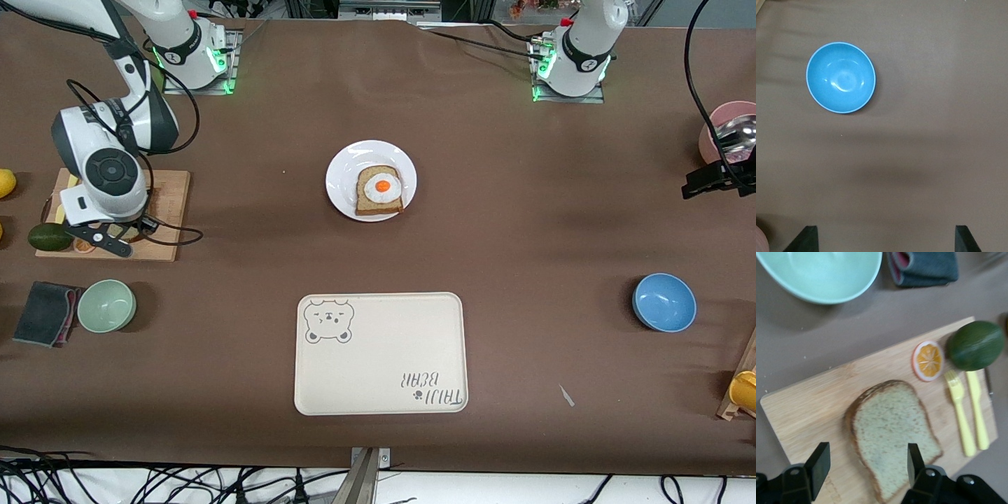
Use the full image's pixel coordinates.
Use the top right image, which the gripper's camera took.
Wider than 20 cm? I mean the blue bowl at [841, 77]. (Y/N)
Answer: N.
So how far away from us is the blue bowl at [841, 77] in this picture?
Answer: 492 mm.
